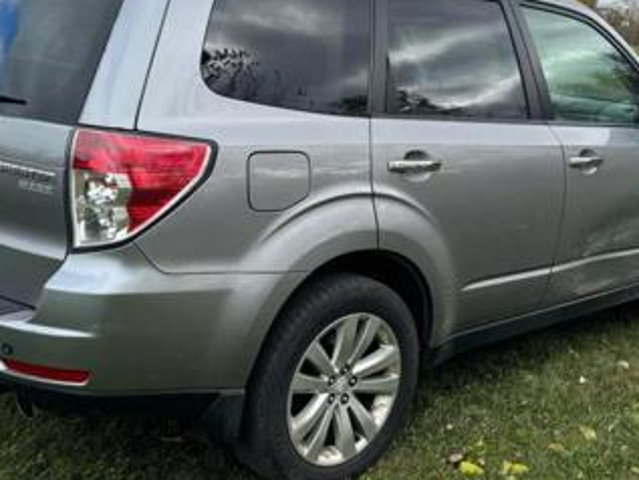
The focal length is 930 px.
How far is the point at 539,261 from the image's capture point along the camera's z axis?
4.00 metres

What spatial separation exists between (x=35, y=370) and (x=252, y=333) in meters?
0.66

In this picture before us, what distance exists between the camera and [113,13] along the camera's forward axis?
285 centimetres

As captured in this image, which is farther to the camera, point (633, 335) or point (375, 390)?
point (633, 335)

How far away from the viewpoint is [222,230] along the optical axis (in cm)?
283

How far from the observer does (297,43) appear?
124 inches

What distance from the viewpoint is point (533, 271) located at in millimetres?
3998

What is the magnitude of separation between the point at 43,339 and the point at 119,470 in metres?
0.91

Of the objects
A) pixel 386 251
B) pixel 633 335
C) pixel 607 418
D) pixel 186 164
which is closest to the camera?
pixel 186 164

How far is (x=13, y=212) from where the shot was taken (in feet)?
9.58

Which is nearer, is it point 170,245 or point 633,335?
point 170,245

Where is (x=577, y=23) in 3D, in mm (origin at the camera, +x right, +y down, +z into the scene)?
(1215, -1020, 4299)

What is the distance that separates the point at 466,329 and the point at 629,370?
49.0 inches

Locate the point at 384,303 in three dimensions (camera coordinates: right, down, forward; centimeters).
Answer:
(23, 23, 333)

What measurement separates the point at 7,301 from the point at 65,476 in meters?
0.81

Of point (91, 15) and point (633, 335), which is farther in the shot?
point (633, 335)

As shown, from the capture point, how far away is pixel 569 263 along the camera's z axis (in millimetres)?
4180

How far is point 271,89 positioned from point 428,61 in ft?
2.62

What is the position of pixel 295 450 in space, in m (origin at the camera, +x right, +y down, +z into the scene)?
(-0.08, 0.72, 3.21)

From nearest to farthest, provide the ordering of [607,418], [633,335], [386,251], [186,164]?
[186,164] → [386,251] → [607,418] → [633,335]

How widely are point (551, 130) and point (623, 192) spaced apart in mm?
633

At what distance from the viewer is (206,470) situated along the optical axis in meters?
3.51

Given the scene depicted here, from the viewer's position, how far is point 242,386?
301 cm
